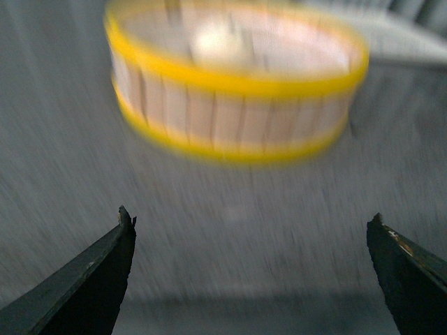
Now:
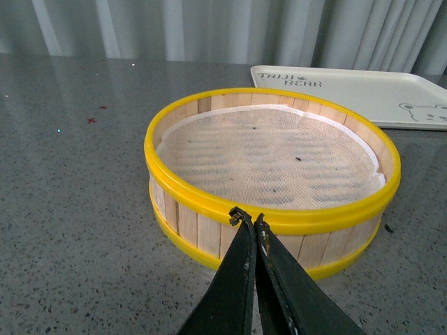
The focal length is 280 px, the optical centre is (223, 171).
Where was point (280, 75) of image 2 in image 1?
out of view
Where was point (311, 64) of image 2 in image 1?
out of view
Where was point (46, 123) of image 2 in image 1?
out of view
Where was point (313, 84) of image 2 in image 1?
out of view
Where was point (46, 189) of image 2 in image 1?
out of view
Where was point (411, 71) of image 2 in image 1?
out of view
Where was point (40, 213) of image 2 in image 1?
out of view
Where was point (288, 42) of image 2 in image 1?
out of view
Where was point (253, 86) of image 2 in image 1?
out of view
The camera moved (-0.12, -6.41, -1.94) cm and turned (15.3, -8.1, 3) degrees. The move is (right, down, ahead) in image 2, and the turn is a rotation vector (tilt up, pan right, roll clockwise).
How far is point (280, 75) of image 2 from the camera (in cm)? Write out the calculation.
In image 1: out of view, so can't triangulate
Estimated depth ≈ 63.2 cm
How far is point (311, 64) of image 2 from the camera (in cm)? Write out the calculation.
In image 1: out of view, so can't triangulate
Estimated depth ≈ 70.8 cm
